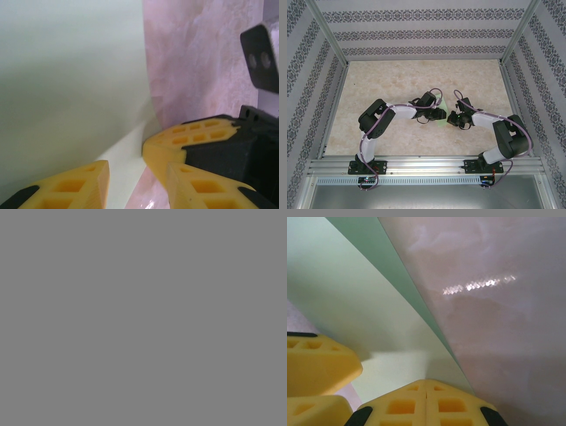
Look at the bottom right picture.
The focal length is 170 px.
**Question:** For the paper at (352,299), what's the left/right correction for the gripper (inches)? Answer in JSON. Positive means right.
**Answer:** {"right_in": -1.8}

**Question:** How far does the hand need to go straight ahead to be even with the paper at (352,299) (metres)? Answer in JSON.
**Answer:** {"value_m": 0.029}

